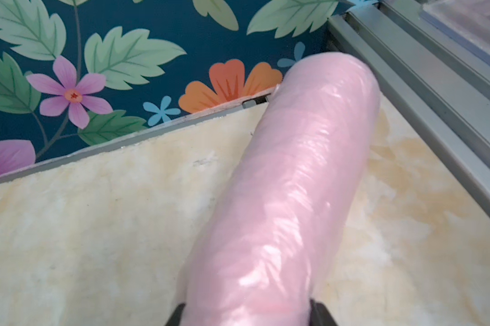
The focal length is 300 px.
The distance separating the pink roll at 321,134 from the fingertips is 0.067 meters.
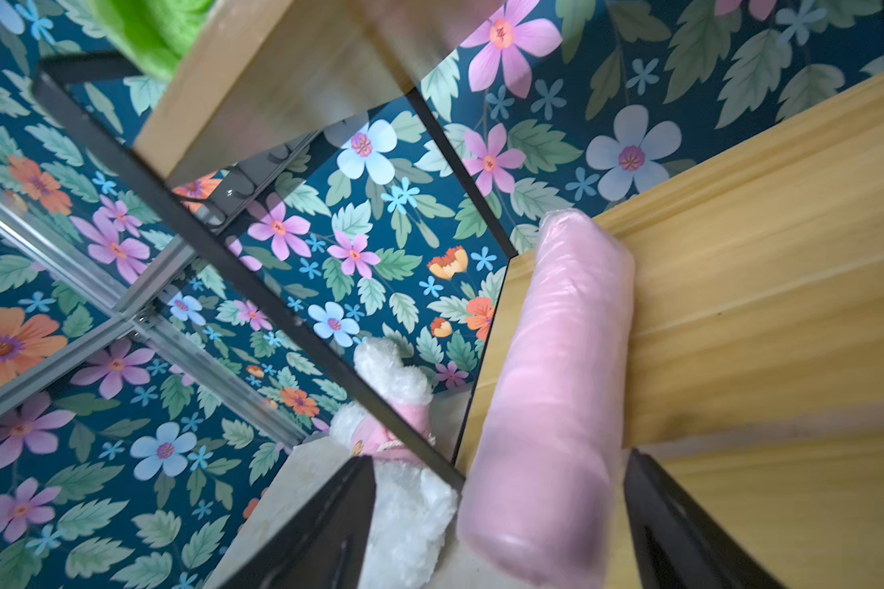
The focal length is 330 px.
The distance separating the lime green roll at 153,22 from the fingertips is 0.158 meters.
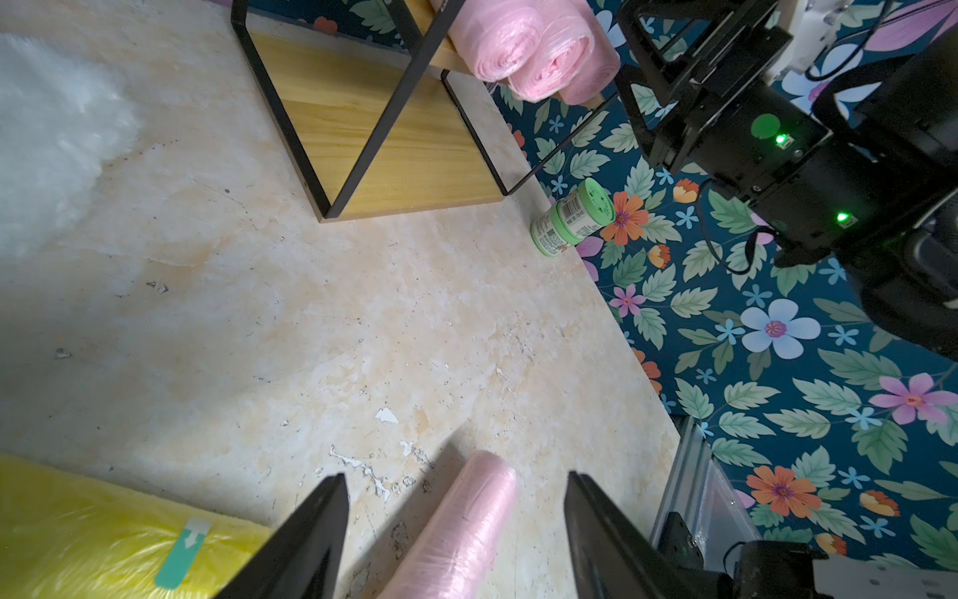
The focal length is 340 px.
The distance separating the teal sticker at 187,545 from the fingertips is 0.149 meters.
